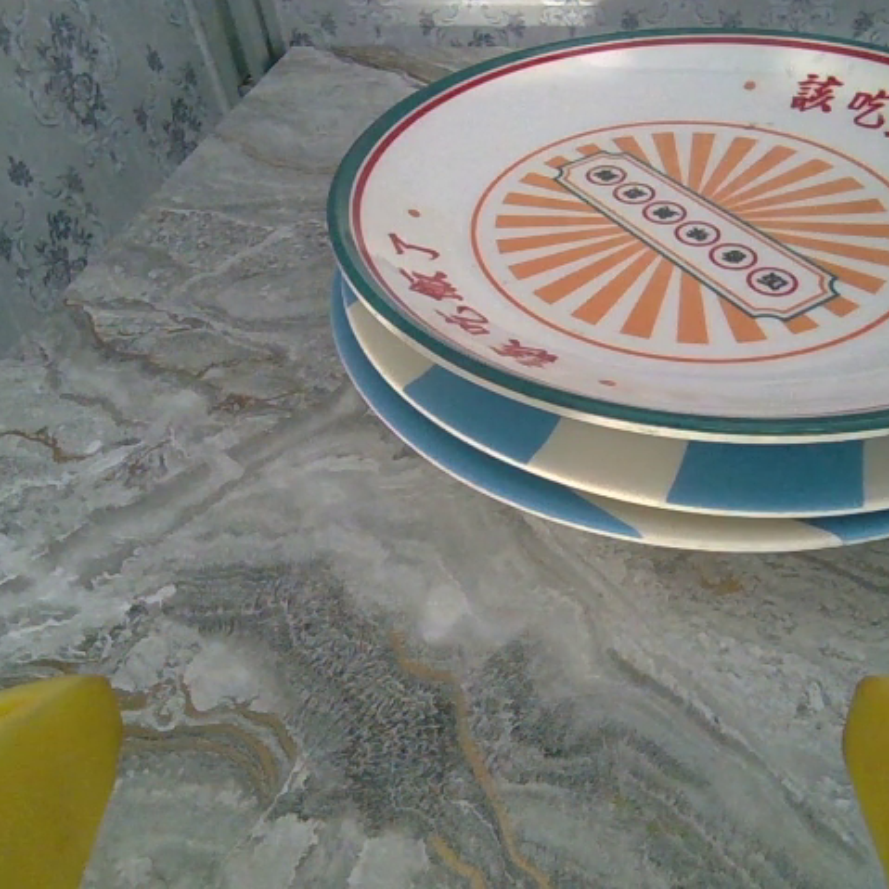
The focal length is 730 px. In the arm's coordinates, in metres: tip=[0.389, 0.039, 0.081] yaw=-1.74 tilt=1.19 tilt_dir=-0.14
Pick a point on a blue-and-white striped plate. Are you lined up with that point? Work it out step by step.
Blue-and-white striped plate: pixel (594, 513)
Where the gripper would land, going straight down: (506, 848)
Error right in the picture ≈ 0.021 m
Error up in the picture ≈ 0.051 m
Picture right, in the arm's axes = (cos(yaw), sin(yaw)) = (cos(-1.74), sin(-1.74)) = (-0.168, -0.986)
Picture up, in the arm's axes = (-sin(yaw), cos(yaw)) = (0.986, -0.168)
Move = error right * picture right + error up * picture up = 0.021 * (-0.168, -0.986) + 0.051 * (0.986, -0.168) = (0.047, -0.029) m
New position = tip + move = (0.389, 0.039) + (0.047, -0.029) = (0.436, 0.010) m
Length of the move = sqrt(0.047^2 + (-0.029)^2) = 0.055 m
Lined up (within 0.02 m)? 0.055 >= 0.02, so no
